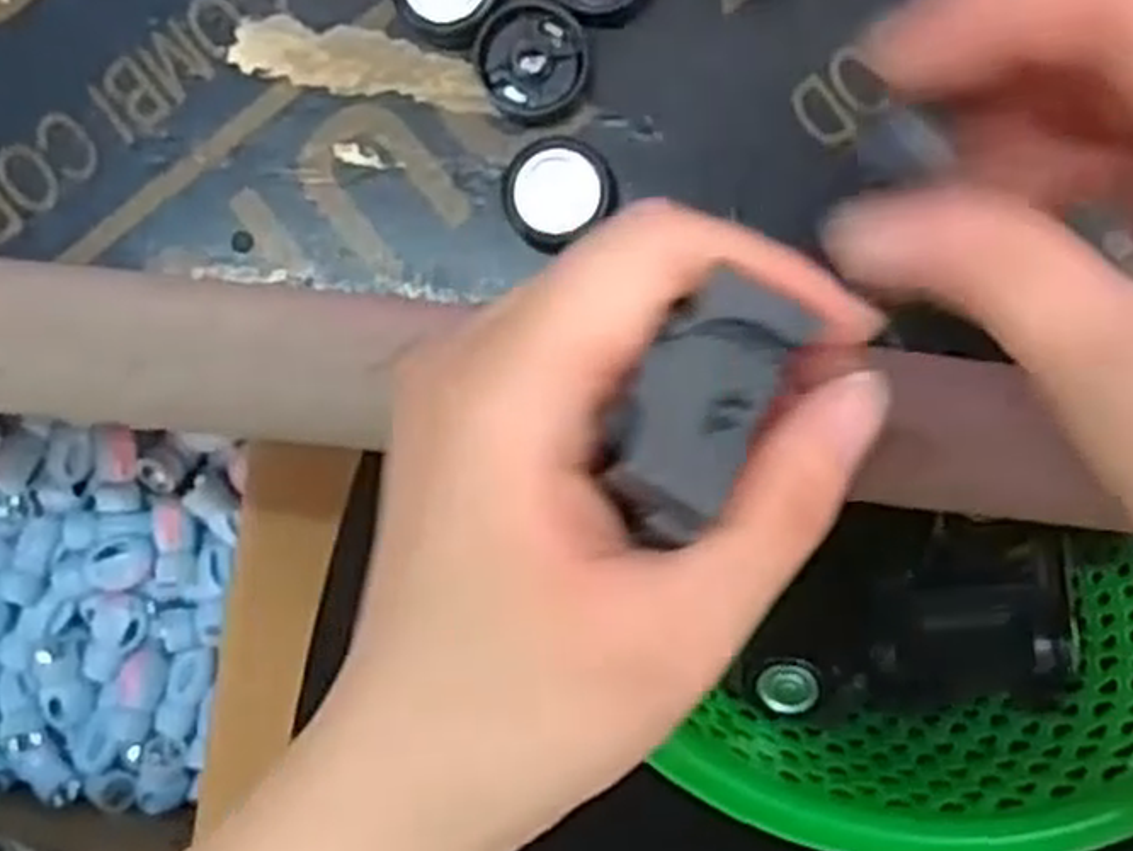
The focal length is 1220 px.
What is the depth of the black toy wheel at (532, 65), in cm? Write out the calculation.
Edges: (532, 3), (532, 127)
Real span ≈ 2.7 cm
Span in the image = 127 − 3 = 124 px
Distance = focal length × real span / span in the image = 1220 × 2.7 / 124 = 26.6 cm
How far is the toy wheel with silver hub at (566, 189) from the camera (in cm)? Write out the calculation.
Edges: (510, 224), (602, 158)
Real span ≈ 2.5 cm
Span in the image = √((602 − 510)² + (224 − 158)²) = 113 px
Distance = focal length × real span / span in the image = 1220 × 2.5 / 113 = 27.0 cm
